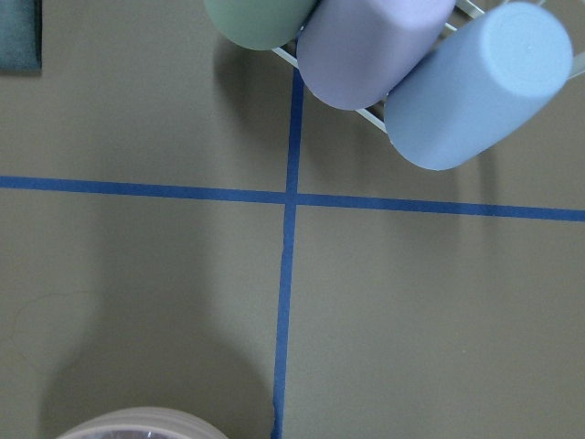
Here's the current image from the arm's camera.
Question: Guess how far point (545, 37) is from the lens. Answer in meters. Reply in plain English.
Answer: In this image, the depth of point (545, 37) is roughly 0.212 meters.

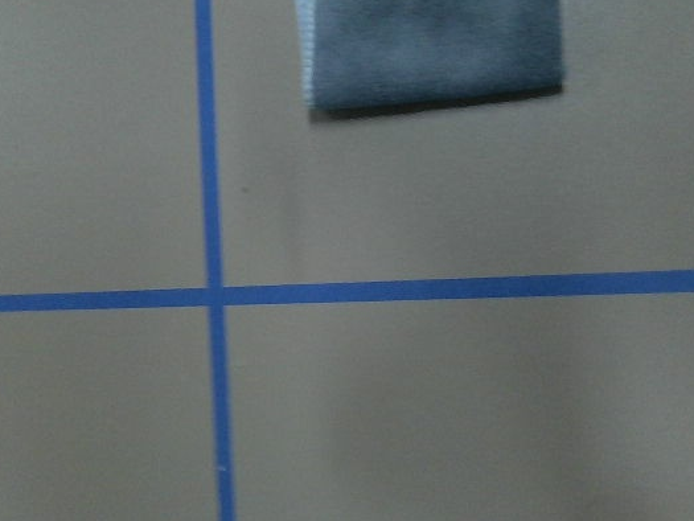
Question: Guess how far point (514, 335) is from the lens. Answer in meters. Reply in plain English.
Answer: In this image, the depth of point (514, 335) is roughly 0.295 meters.

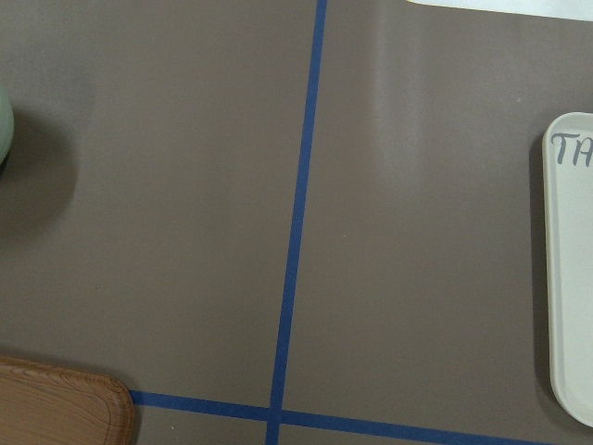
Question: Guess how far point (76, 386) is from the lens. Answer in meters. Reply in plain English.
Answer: In this image, the depth of point (76, 386) is roughly 0.336 meters.

